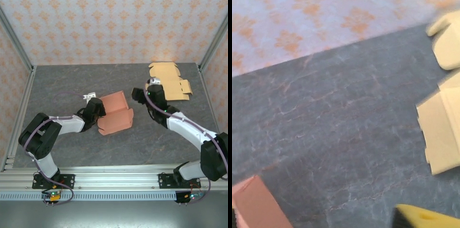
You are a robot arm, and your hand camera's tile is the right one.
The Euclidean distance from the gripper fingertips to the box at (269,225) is 122mm.
